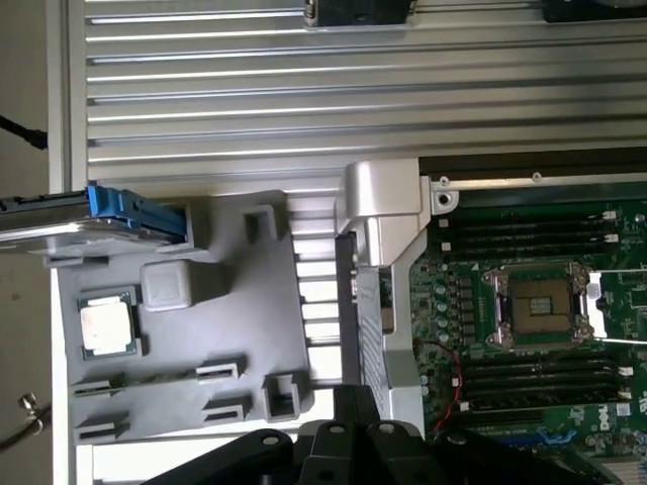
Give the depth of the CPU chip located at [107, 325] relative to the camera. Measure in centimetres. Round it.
35

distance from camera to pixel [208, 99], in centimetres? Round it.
38

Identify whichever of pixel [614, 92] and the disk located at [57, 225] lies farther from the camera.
pixel [614, 92]

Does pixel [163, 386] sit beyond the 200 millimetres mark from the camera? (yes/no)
yes

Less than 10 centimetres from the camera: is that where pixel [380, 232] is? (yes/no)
no

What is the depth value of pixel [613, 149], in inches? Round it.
8

